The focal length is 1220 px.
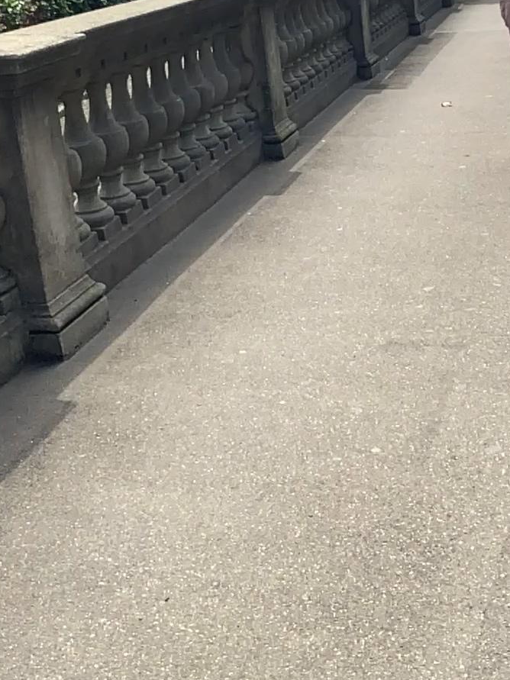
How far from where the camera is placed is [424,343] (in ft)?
13.4

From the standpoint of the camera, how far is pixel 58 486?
3.29m

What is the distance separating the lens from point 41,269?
4140 millimetres

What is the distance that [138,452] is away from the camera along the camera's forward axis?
3454mm

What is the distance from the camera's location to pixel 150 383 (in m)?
3.91

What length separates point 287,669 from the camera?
2485 millimetres

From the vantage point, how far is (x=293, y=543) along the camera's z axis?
9.64ft

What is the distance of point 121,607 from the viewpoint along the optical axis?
274cm
